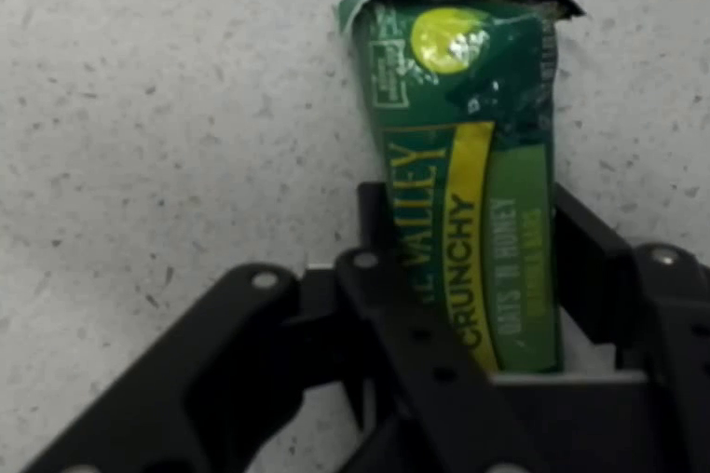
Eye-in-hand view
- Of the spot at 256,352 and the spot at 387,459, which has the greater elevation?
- the spot at 387,459
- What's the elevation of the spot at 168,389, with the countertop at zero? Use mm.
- around 82 millimetres
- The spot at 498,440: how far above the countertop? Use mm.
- around 98 millimetres
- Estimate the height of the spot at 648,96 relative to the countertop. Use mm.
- around 0 millimetres
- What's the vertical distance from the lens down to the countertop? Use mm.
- around 163 millimetres
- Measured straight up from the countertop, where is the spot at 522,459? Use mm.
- around 101 millimetres
